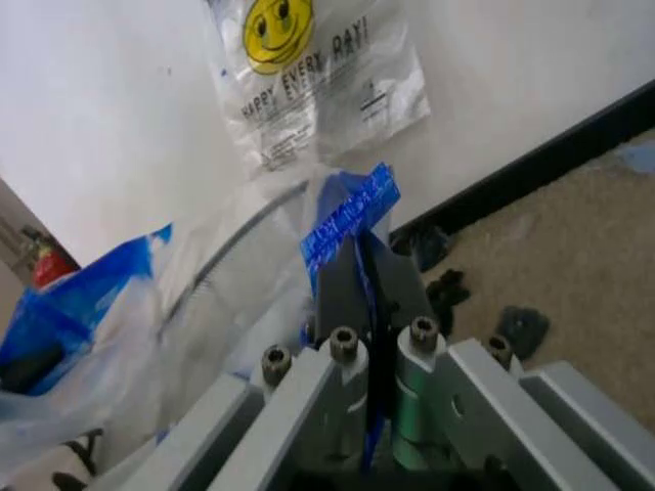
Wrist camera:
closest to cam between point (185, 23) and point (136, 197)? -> Point (185, 23)
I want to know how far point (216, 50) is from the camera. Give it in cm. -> About 51.3cm
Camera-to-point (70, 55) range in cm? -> About 59.9cm
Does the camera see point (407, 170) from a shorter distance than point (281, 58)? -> Nope
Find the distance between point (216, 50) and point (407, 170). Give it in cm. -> About 33.4cm
